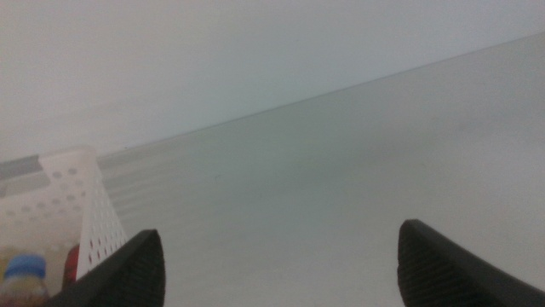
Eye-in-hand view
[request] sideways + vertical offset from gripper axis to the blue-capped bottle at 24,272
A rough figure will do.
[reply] Left 22 cm; down 15 cm.
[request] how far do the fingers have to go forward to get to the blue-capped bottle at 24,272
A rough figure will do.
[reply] 18 cm.
